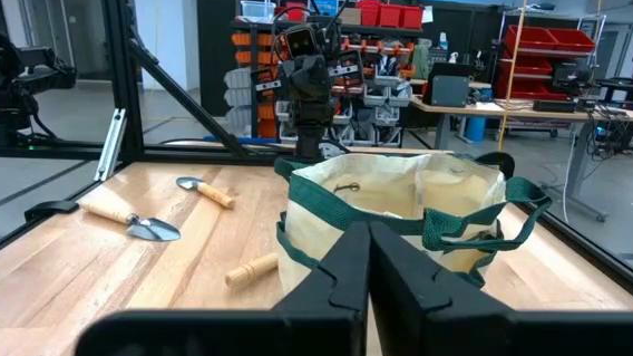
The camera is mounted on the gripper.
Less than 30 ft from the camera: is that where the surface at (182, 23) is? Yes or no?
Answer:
yes
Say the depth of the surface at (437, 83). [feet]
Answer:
7.5 ft
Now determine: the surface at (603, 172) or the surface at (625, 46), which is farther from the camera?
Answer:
the surface at (625, 46)
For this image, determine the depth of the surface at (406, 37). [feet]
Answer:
7.6 ft
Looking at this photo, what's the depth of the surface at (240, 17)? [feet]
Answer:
9.3 ft
